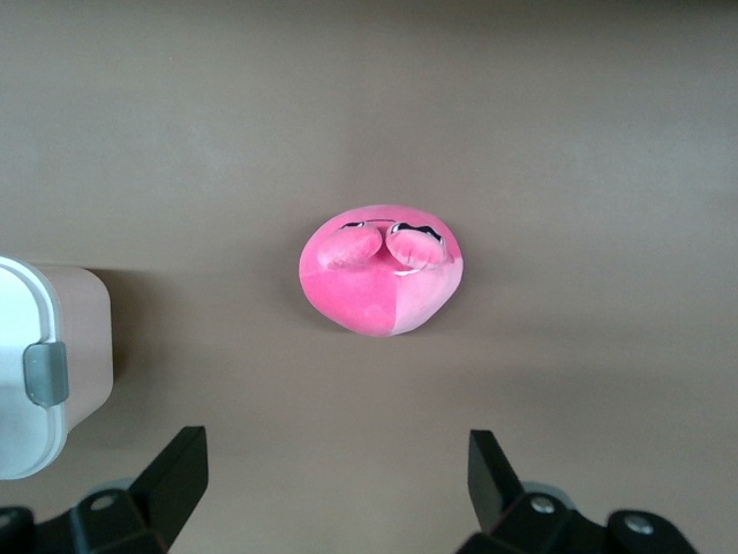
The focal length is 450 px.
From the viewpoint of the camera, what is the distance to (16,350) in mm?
451

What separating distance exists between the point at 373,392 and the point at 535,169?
359mm

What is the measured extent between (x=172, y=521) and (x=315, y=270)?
0.352 meters

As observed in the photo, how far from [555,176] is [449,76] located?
18.1 centimetres

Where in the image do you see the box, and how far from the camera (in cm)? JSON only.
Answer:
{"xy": [46, 369], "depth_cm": 44.7}

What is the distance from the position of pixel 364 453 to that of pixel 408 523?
0.405 feet

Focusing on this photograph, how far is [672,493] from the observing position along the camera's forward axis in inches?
24.12

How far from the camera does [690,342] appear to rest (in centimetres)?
58.4

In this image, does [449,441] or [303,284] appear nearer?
[303,284]

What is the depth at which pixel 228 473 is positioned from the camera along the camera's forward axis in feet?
2.052

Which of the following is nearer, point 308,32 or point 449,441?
point 308,32

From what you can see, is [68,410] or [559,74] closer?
[68,410]

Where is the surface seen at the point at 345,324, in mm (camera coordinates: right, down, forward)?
(-29, 51, 498)

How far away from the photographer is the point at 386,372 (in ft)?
1.966

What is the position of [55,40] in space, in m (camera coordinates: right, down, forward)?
(-0.393, -0.295, 0.550)

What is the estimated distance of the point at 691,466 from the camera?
607mm

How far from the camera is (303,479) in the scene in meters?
0.624

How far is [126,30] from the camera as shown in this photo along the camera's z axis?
546 mm
